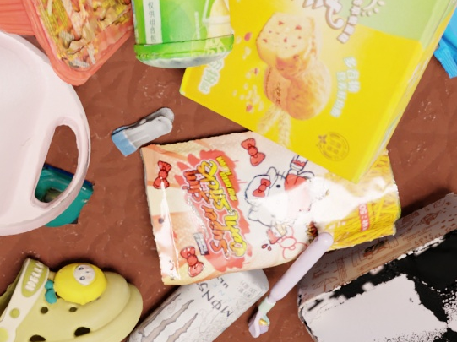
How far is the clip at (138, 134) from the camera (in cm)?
67.0
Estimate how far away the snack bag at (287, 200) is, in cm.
67.4
